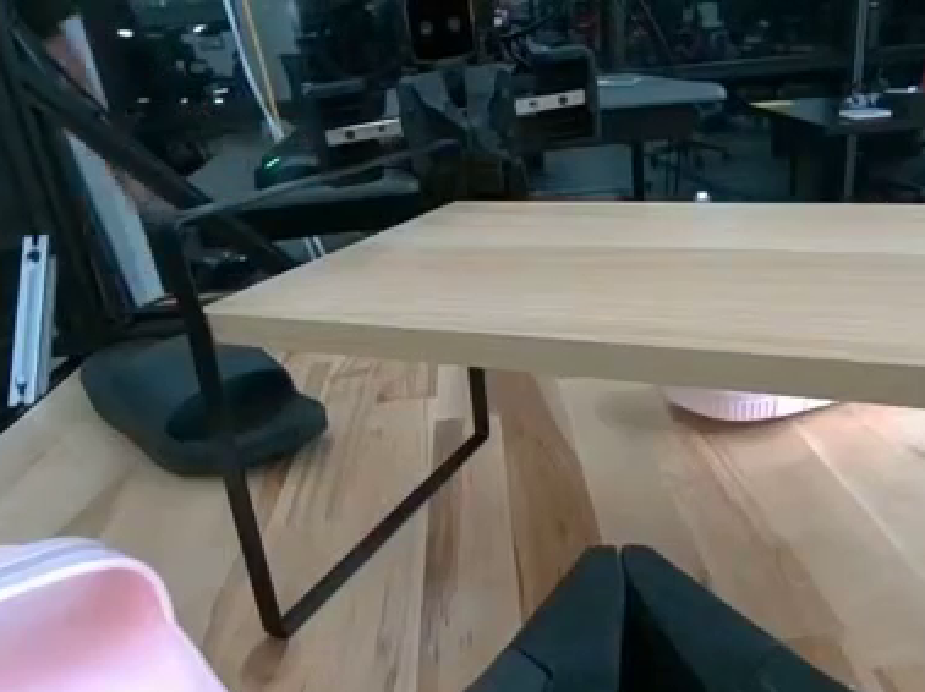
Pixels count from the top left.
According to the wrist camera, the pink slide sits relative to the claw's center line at 0.124 m down.
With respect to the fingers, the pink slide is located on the left.
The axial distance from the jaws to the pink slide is 0.152 m.
